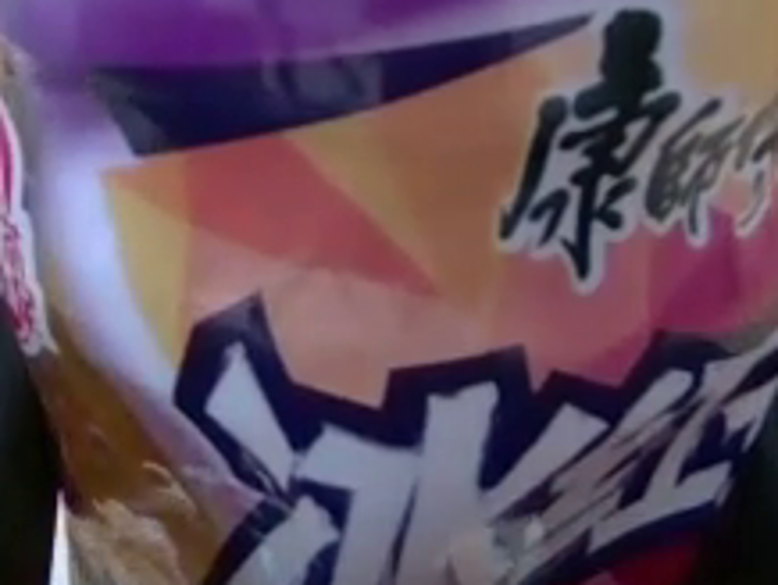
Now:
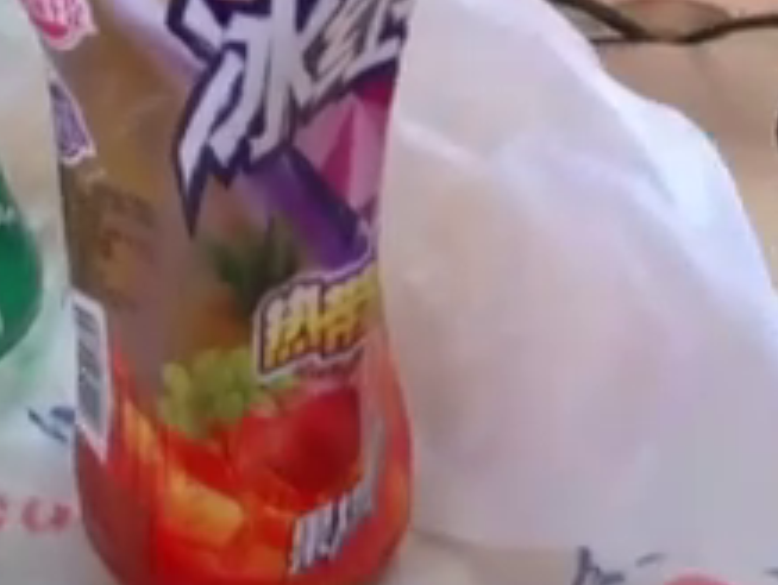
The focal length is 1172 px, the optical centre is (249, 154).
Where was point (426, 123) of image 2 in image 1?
out of view
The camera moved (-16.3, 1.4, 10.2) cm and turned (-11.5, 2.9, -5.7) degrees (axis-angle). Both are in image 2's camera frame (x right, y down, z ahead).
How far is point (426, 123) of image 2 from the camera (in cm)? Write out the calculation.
Same point in image 1: out of view, so can't triangulate
Estimated depth: about 24.2 cm
